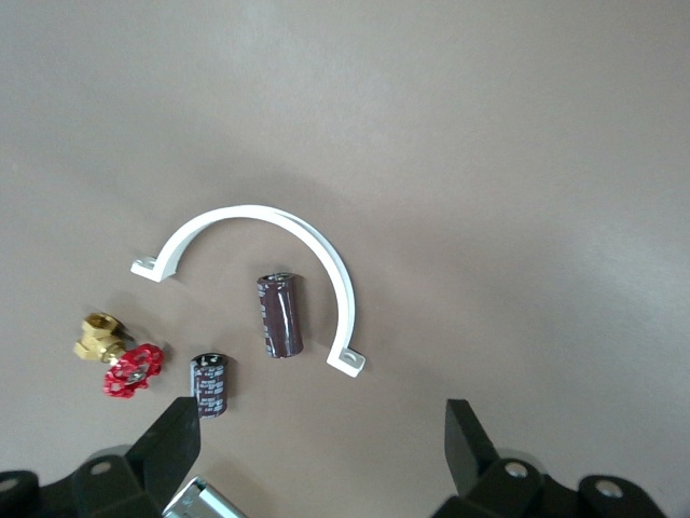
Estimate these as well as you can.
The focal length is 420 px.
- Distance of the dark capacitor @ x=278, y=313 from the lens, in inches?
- 12.5 in.
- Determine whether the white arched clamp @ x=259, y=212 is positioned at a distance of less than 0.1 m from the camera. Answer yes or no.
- No.
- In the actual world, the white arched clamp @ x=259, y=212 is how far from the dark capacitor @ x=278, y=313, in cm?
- 7.7 cm.
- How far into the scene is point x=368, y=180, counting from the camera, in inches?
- 12.2 in.
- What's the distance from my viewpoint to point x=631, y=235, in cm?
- 29.0 cm.
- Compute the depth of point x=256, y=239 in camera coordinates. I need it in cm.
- 33.5 cm.
